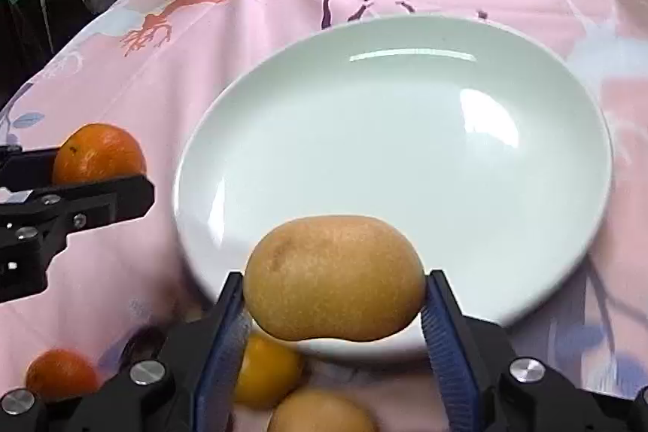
Query: Switching this landscape shot to portrait by rotating it 90 degrees to the right, is the orange at (101, 152) below or above the pale yellow fruit at (347, 278)?
(1) above
(2) below
Result: (1)
Query: If the orange at (101, 152) were knocked directly away from the pale yellow fruit at (347, 278), would it slide toward the left or right edge of the picture?
(1) right
(2) left
Result: (2)
